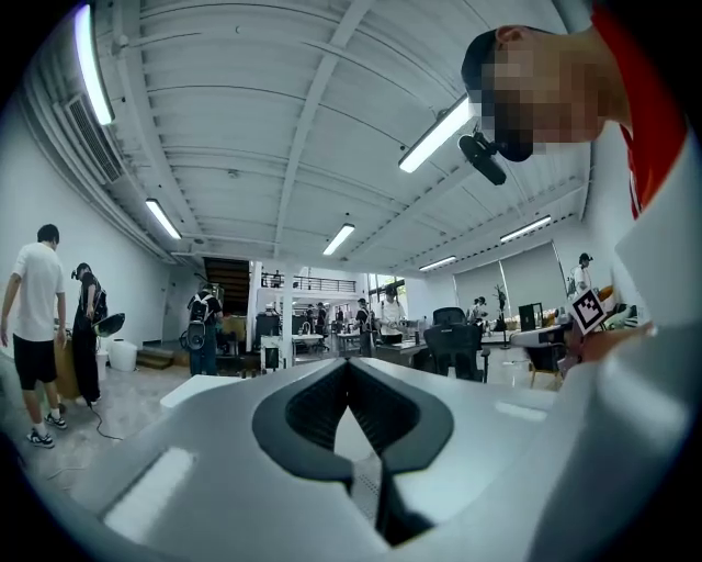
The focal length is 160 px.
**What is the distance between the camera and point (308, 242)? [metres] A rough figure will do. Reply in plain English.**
I'd estimate 3.7m.

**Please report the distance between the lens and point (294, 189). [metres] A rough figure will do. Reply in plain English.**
The camera is 2.1m from point (294, 189).

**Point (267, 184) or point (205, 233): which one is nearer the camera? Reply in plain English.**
Looks like point (267, 184).

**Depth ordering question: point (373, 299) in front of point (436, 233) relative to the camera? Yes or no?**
no

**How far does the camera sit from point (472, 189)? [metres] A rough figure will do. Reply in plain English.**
2.0m, roughly.

